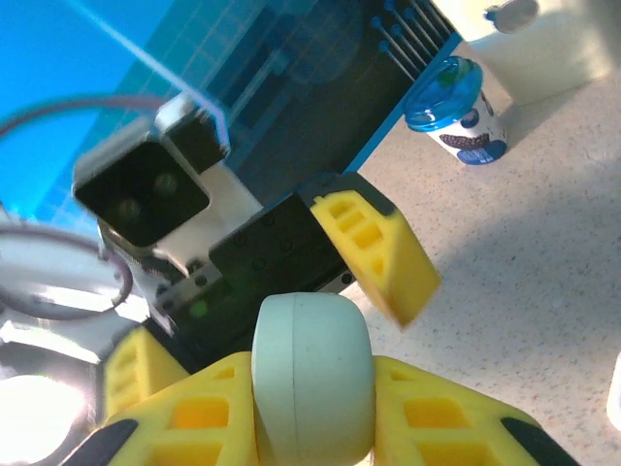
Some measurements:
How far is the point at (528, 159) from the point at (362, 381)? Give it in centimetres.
43.1 cm
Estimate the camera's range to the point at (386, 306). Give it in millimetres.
122 mm
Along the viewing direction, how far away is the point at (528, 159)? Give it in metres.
0.419 m
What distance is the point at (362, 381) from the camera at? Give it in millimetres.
73 mm
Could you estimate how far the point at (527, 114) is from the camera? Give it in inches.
18.0 in
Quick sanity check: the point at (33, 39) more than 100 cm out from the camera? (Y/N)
N
